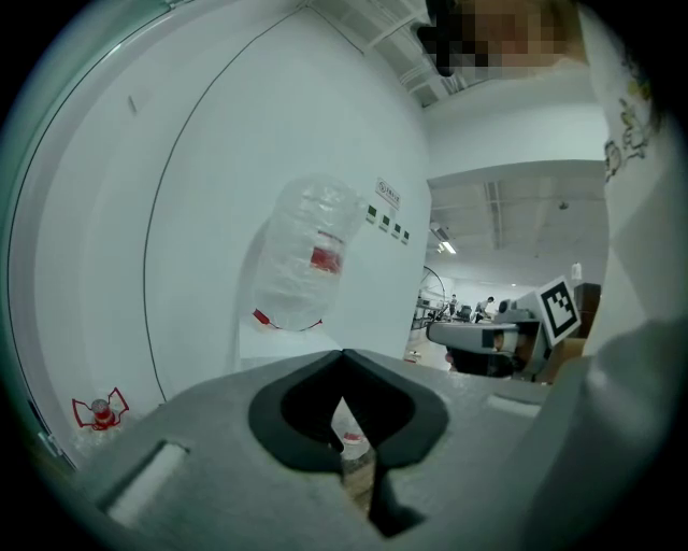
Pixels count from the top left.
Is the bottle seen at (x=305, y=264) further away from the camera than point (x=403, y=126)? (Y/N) N
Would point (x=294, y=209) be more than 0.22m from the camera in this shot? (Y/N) Y
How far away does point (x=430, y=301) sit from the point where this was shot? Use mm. 5798
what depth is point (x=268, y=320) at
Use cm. 41.6
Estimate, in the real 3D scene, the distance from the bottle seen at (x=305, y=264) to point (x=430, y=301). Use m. 6.491
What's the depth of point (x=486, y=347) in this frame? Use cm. 12.5
